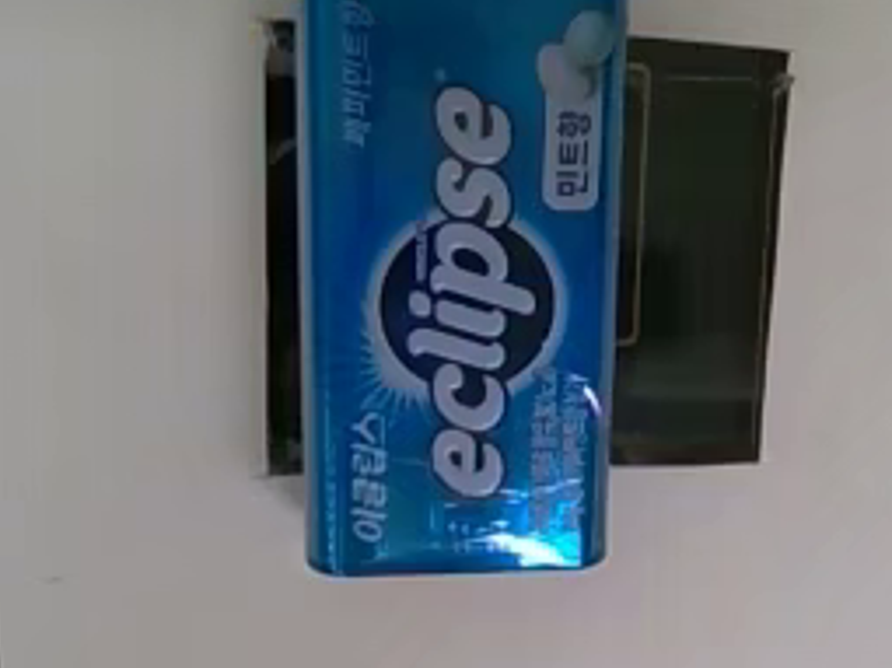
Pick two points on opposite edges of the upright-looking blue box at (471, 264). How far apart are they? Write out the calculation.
True size ≈ 3.8 cm
Endpoints: (302, 259), (614, 269)
Size in the image = sqrt((614 - 302)^2 + (269 - 259)^2) = 312 px
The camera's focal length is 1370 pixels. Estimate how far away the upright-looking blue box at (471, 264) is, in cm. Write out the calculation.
Depth = focal length * true size / size in the image = 1370 * 3.8 / 312 = 16.7 cm
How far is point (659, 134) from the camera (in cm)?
18.7
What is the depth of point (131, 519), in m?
0.185
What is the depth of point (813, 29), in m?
0.188
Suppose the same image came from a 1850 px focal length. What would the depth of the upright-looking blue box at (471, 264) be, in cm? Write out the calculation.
Depth = focal length * true size / size in the image = 1850 * 3.8 / 312 = 22.5 cm
